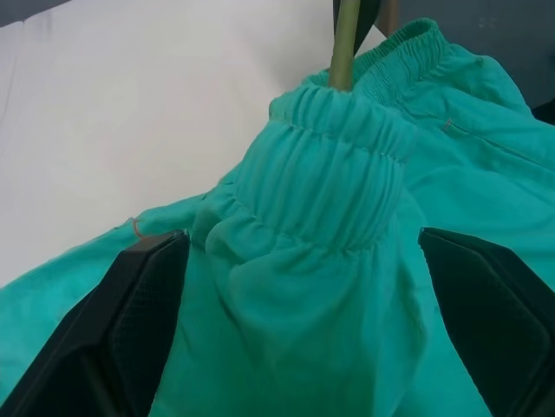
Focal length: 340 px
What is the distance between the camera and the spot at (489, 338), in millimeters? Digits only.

73

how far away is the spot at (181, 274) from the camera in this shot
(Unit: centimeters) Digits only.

9

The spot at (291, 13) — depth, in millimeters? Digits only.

339

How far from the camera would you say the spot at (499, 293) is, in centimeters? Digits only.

7

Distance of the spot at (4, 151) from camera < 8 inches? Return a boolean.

False

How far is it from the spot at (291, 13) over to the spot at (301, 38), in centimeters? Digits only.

4

